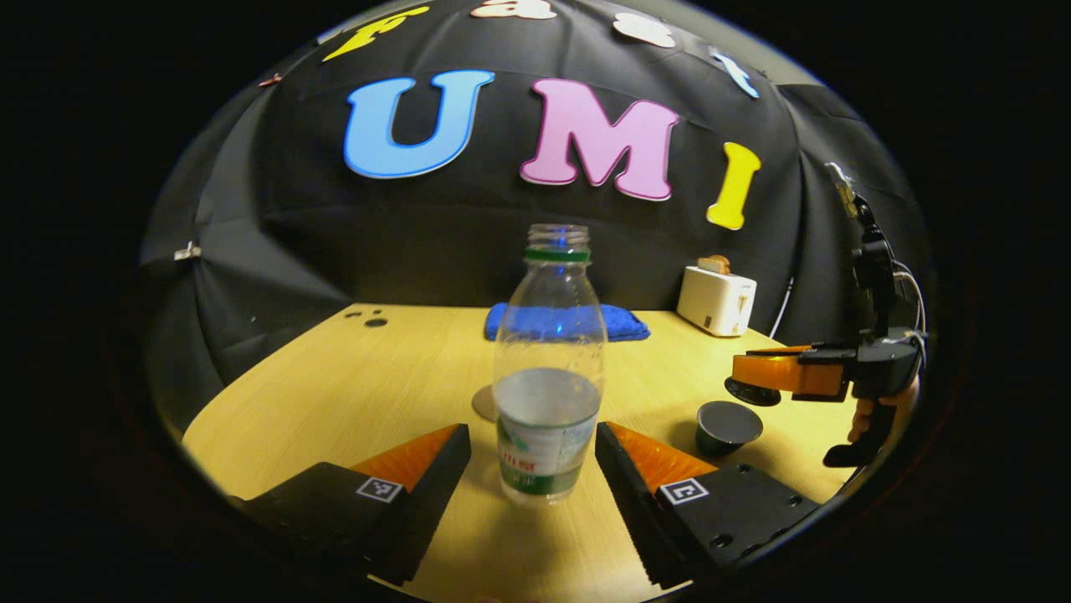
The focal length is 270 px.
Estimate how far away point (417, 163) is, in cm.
39.9
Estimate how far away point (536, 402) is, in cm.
11.7
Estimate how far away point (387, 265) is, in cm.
49.9
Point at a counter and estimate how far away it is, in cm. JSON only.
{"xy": [351, 385], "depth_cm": 27.4}
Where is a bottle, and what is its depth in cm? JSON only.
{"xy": [548, 368], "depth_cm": 11.5}
